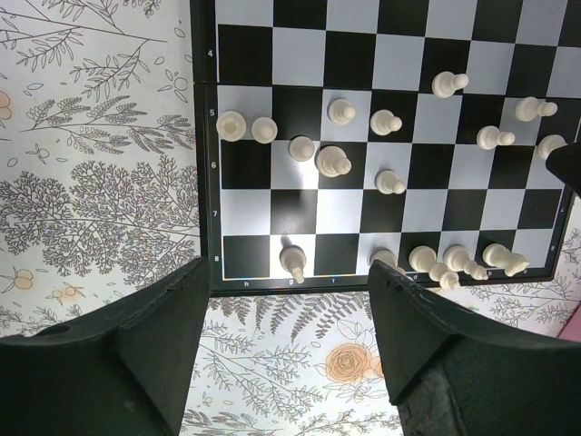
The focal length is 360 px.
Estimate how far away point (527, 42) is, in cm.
22.9
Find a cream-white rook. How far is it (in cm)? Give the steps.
Pixel: (497, 256)
Edge pixels: (486, 249), (522, 270)
Apparent span = √((522 − 486)² + (270 − 249)²) = 42 px
True span ≈ 2.9 cm
Distance from the camera = focal length × true span / apparent span = 360 × 2.9 / 42 = 24.9 cm
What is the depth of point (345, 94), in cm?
22.2
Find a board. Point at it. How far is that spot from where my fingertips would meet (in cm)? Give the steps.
Where the fingertips would meet: pixel (287, 267), depth ≈ 14.9 cm
Board: pixel (277, 59), depth ≈ 21.1 cm
Forward = object depth − fingertip depth = 21.1 − 14.9 = 6.2 cm
Right of the fingertips ≈ -0.7 cm
Down from the fingertips ≈ -11.6 cm
Total distance = √(forward² + right² + down²) = √(6.2² + (-0.7)² + (-11.6)²) = 13.2 cm
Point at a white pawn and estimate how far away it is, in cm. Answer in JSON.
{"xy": [529, 108], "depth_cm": 23.6}
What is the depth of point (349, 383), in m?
0.311
